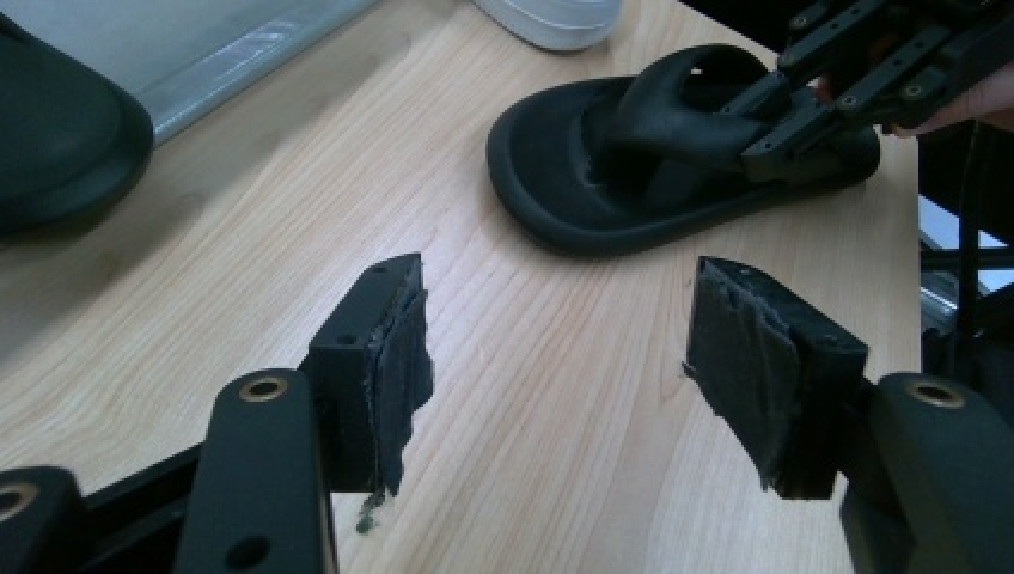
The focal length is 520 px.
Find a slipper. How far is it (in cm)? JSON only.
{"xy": [613, 149], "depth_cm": 26.4}
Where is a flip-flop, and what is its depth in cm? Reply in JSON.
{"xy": [75, 125], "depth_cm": 18.6}
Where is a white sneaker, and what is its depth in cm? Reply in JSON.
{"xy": [565, 25], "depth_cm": 32.7}
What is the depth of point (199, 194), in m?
0.226
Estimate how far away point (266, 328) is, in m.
0.202
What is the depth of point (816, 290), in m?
0.291
